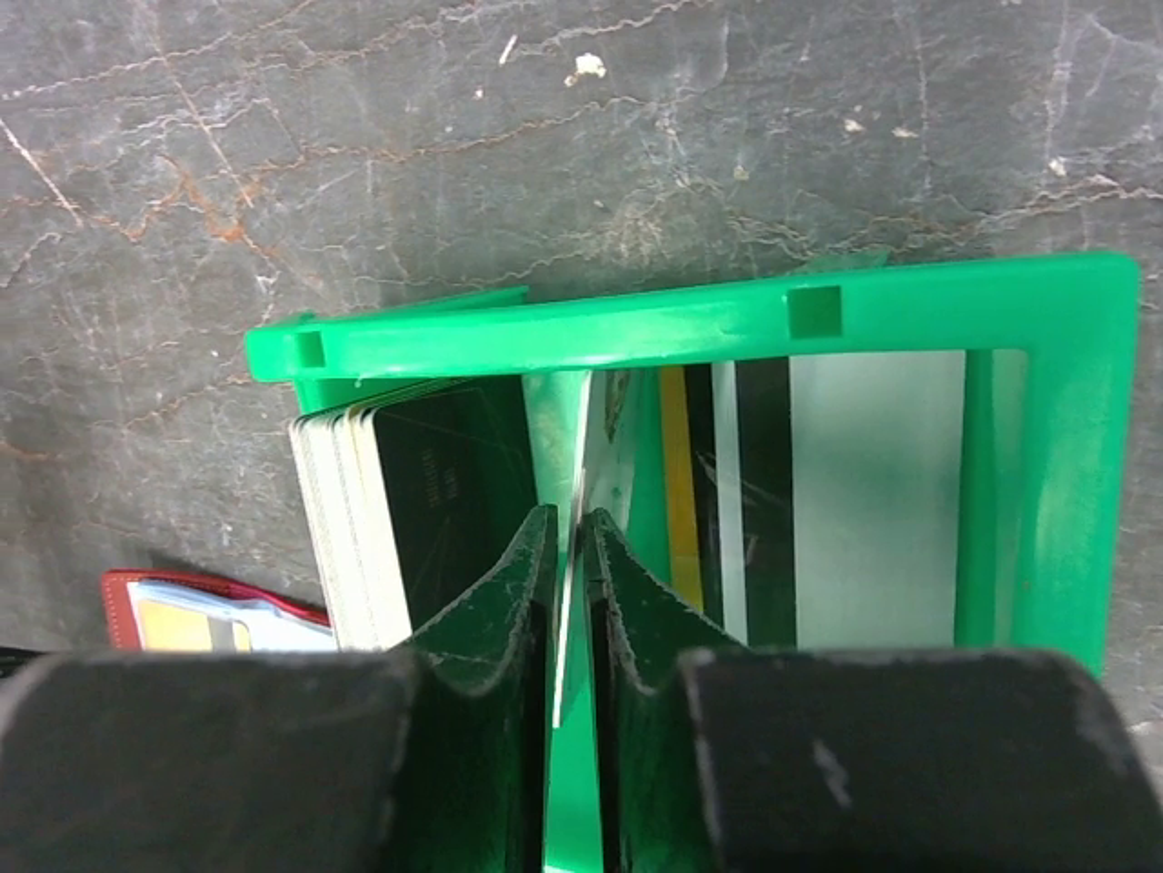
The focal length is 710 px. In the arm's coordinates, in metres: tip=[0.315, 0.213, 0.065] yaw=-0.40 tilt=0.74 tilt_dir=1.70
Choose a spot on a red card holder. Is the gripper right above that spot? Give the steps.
Red card holder: at (115, 581)
Spot straight below the gripper: (634, 469)
Gap right in the picture ≈ -0.232 m
Gap up in the picture ≈ -0.080 m
Picture right, in the arm's axes = (cos(yaw), sin(yaw)) = (cos(-0.40), sin(-0.40)) = (0.921, -0.389)
Picture up, in the arm's axes = (-sin(yaw), cos(yaw)) = (0.389, 0.921)
Move = gap right · picture right + gap up · picture up = -0.232 · (0.921, -0.389) + (-0.080) · (0.389, 0.921) = (-0.245, 0.017) m
Target = tip + move = (0.315, 0.213) + (-0.245, 0.017) = (0.070, 0.230) m
Length of the move = √((-0.245)² + 0.017²) = 0.246 m
Lined up (within 0.02 m)? 0.246 ≥ 0.02, so no
